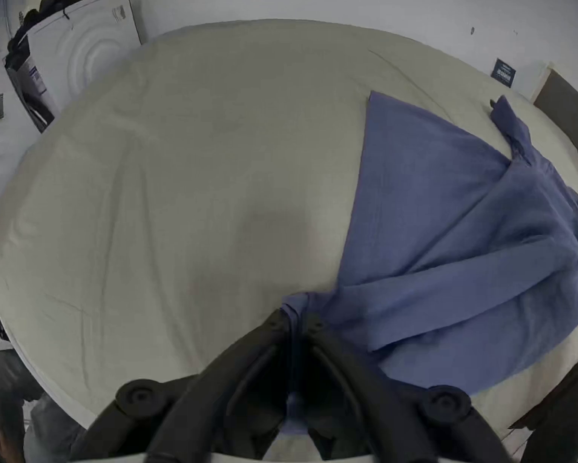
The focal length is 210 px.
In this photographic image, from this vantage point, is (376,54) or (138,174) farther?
(376,54)

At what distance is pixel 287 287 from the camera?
0.12 meters

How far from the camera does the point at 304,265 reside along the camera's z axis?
0.429 feet

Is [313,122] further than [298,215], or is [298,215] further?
[313,122]

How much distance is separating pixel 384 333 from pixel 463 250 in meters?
0.10

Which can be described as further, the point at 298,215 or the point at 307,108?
the point at 307,108

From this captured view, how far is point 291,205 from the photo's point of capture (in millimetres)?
149

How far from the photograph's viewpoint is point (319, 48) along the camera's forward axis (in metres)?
0.32

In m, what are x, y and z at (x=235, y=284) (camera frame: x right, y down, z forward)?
(-0.033, 0.032, 0.126)

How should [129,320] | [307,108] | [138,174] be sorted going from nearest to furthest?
[129,320], [138,174], [307,108]

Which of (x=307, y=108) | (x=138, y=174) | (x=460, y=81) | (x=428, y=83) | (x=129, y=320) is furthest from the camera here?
(x=460, y=81)

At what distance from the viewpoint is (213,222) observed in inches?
5.68

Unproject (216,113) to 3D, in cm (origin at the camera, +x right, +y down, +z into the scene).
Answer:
(-8.0, -12.7, 20.2)

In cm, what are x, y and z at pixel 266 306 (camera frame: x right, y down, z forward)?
(-1.4, 4.4, 12.1)

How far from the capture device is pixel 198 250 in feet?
0.44

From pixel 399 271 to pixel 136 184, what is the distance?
0.23 meters

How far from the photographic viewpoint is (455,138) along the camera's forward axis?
0.18 m

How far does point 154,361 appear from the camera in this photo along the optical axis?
0.10m

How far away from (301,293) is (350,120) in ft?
0.57

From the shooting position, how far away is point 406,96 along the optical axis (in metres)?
0.23

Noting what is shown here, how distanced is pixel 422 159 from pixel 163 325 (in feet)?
0.82

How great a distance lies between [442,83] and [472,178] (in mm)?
302

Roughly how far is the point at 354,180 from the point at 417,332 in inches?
4.81
